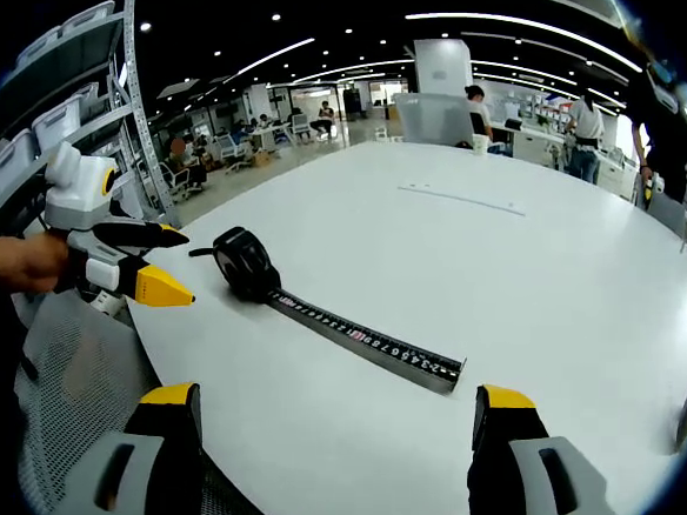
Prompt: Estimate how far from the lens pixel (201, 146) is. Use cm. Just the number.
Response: 429.6

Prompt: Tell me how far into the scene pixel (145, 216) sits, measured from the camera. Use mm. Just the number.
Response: 948

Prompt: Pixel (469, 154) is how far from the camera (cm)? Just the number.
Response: 80.1

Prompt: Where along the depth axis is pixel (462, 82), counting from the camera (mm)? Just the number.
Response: 3573

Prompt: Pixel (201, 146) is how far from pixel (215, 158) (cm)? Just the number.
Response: 50.2

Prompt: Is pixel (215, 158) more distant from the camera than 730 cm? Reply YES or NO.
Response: NO

